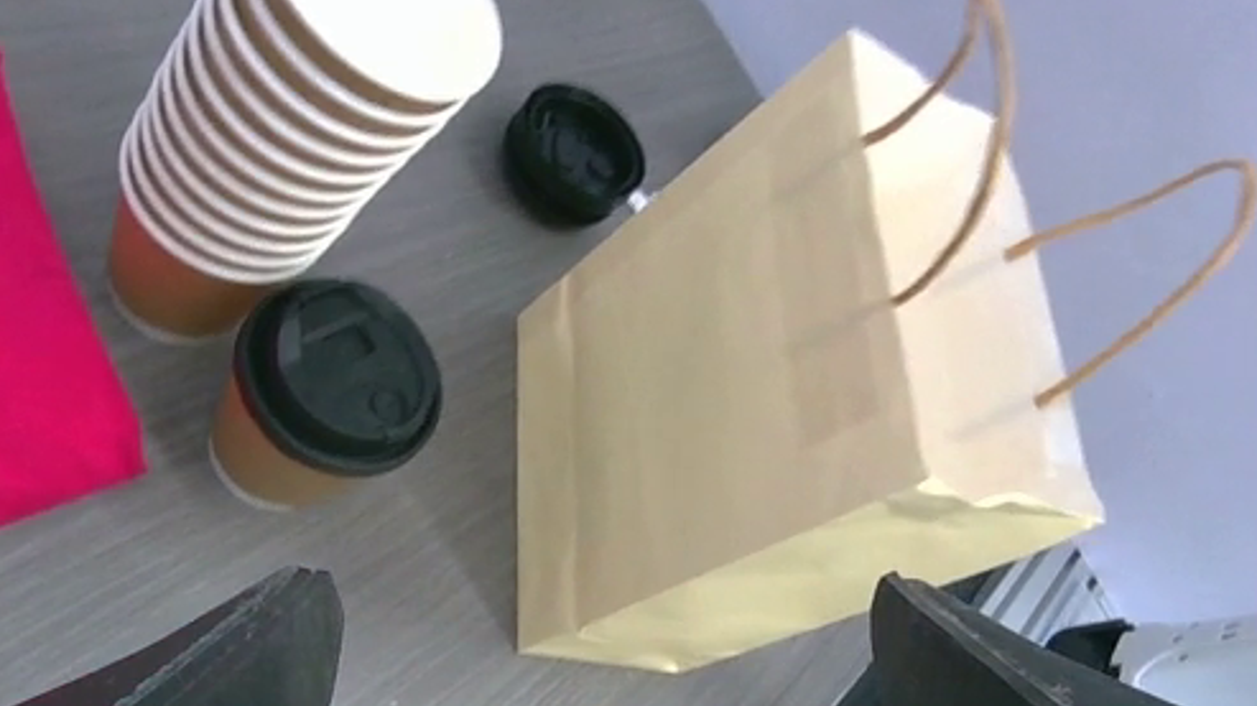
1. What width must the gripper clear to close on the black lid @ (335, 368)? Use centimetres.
8.2cm
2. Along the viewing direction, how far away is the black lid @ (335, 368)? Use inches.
16.0in
